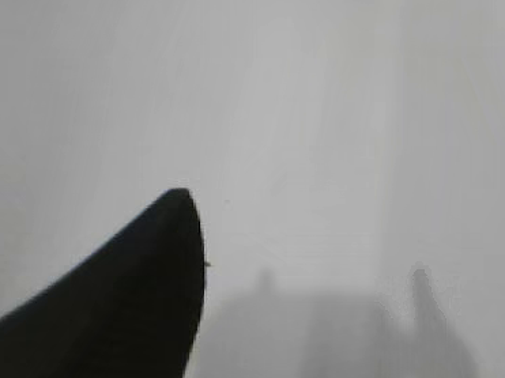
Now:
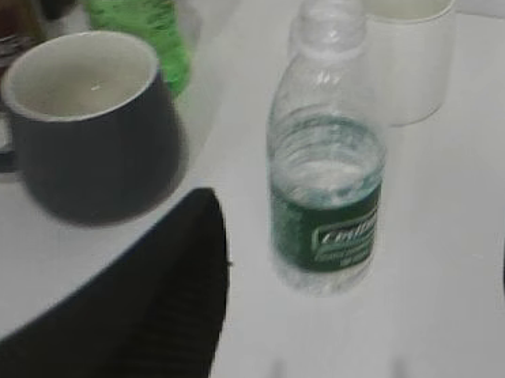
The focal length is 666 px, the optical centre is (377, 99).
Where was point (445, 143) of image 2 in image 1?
out of view
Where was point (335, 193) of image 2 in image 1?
out of view
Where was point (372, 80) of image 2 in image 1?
out of view
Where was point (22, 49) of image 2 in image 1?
out of view
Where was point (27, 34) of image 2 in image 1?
out of view
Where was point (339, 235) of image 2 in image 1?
out of view
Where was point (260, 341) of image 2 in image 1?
out of view
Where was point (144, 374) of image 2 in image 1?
on the gripper
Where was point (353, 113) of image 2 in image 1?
out of view
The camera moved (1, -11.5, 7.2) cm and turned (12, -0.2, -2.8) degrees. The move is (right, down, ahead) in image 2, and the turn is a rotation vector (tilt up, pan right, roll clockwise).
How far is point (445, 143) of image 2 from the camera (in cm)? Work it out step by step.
Same point in image 1: out of view, so can't triangulate
Estimated depth ≈ 45.3 cm
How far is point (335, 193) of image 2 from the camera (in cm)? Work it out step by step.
Same point in image 1: out of view, so can't triangulate
Estimated depth ≈ 30.5 cm
